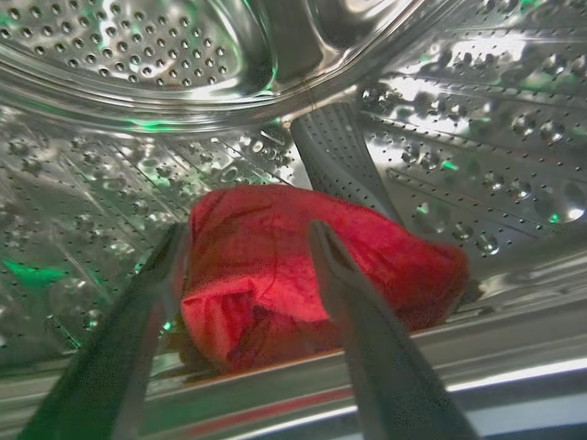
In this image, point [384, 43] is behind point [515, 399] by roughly 6.9 inches.
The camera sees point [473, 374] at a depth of 5.6 inches.
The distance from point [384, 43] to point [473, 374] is 11.9 inches.
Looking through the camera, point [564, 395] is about 5.2 inches away.
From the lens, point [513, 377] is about 5.5 inches away.
